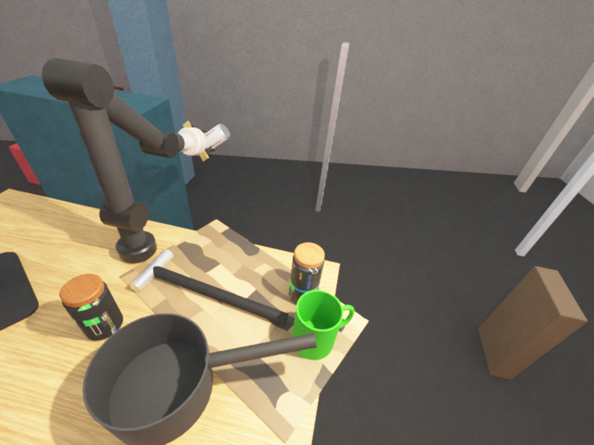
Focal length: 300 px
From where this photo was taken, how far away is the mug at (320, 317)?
~605 mm

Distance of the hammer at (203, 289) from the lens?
~632 mm

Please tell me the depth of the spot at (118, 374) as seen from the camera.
~503 mm

